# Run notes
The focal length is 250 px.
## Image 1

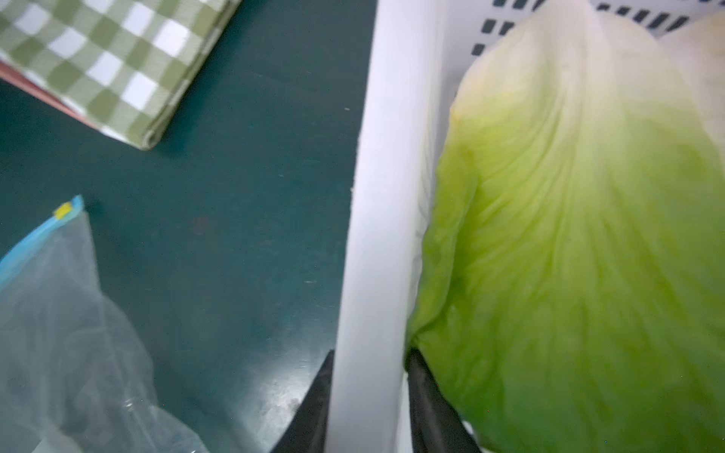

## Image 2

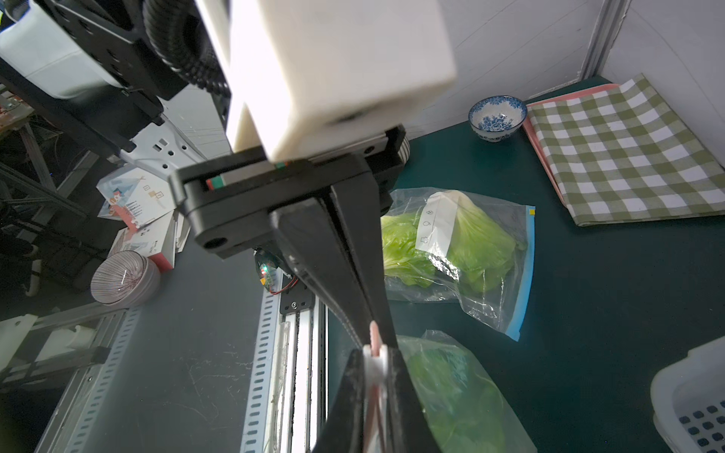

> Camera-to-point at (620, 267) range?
~39.9 cm
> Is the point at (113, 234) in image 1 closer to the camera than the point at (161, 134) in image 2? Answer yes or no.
yes
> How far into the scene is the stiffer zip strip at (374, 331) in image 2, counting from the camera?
~9.9 cm
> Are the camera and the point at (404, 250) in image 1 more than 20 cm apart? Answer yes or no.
no
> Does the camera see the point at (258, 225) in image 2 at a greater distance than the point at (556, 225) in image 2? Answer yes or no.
no
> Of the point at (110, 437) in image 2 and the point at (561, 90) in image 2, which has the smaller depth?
the point at (110, 437) in image 2
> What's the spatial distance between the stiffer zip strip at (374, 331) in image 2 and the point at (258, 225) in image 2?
~5.8 cm
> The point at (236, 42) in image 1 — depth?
~23.0 cm
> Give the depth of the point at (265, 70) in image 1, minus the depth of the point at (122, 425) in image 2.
-24.6 cm
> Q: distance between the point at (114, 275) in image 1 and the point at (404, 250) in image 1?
~28.1 cm
